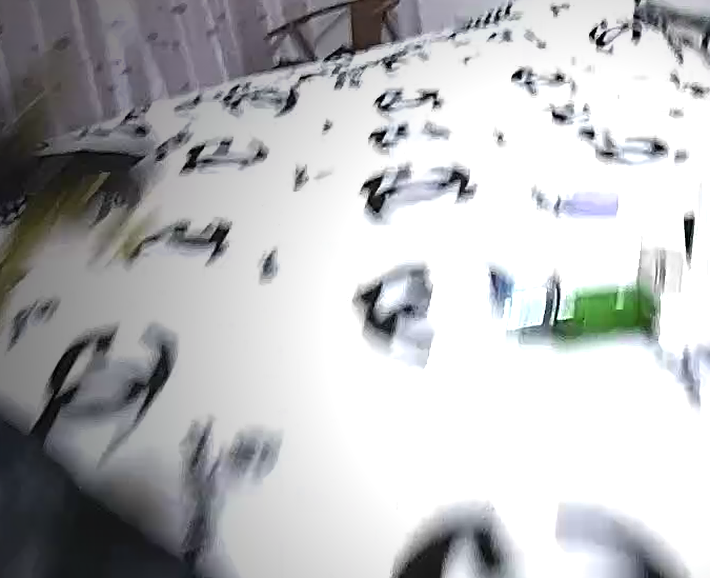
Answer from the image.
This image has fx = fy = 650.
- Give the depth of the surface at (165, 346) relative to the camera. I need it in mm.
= 349
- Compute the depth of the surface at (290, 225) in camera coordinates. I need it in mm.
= 482
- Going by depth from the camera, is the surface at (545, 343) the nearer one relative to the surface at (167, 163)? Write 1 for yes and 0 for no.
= 1
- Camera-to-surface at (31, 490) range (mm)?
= 262
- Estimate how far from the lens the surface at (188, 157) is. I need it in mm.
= 666
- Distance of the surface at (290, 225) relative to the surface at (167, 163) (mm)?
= 262
